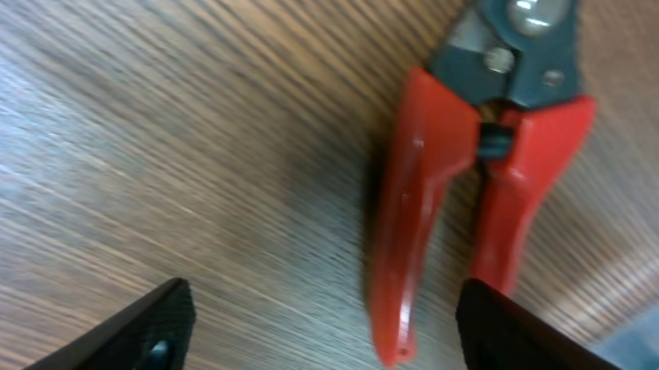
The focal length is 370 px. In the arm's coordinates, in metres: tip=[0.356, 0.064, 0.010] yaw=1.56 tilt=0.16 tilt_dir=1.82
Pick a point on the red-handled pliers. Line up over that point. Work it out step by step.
Red-handled pliers: at (504, 56)
Going straight down, the gripper lands at: (315, 244)
Error right in the image ≈ 0.043 m
Error up in the image ≈ 0.057 m
Image right, in the arm's axes = (cos(yaw), sin(yaw)) = (cos(1.56), sin(1.56)) = (0.011, 1.000)
Image up, in the arm's axes = (-sin(yaw), cos(yaw)) = (-1.000, 0.011)
Move = error right × image right + error up × image up = 0.043 × (0.011, 1.000) + 0.057 × (-1.000, 0.011) = (-0.057, 0.044) m
Target = tip + move = (0.356, 0.064) + (-0.057, 0.044) = (0.299, 0.108) m
Distance to move = √((-0.057)² + 0.044²) = 0.072 m
Already lined up (within 0.02 m)? 0.072 ≥ 0.02, so no
